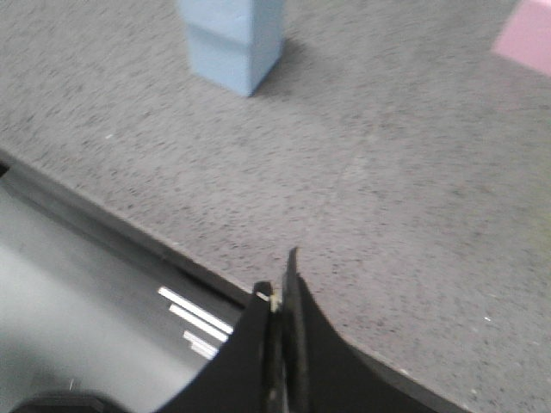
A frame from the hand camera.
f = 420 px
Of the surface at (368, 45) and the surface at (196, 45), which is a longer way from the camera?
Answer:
The surface at (368, 45).
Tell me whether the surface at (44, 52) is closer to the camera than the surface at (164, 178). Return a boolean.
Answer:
False
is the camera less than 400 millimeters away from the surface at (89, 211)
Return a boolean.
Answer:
True
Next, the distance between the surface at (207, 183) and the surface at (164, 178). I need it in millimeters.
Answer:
Roughly 32 millimeters.
